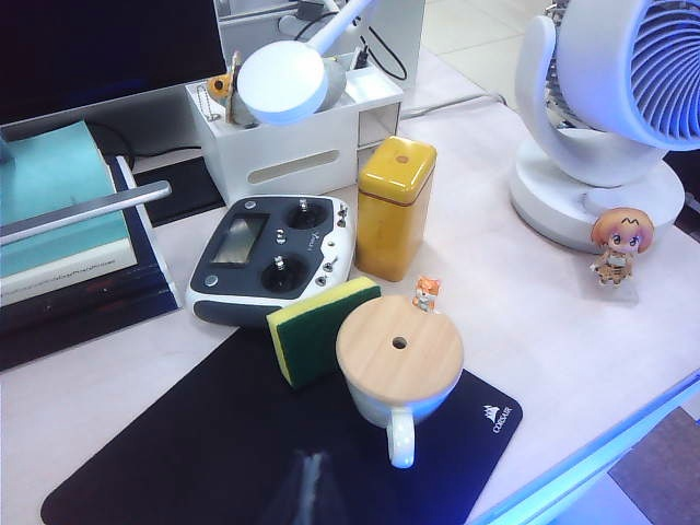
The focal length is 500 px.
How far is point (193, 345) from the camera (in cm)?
49.7
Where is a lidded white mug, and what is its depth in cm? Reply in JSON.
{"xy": [399, 361], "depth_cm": 39.4}
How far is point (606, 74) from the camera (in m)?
0.454
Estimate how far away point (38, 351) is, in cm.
47.7
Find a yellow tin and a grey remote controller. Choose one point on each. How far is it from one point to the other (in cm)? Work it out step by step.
Yellow tin: at (394, 206), depth ≈ 48.3 cm
Grey remote controller: at (271, 257), depth ≈ 50.7 cm
Offset in the image plane ≈ 13.3 cm
Depth offset = 50.7 − 48.3 = 2.4 cm
Total distance = √(offset in the image plane² + depth offset²) = √(13.3² + 2.4²) = 13.5 cm
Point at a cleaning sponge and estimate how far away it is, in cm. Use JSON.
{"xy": [318, 329], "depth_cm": 44.3}
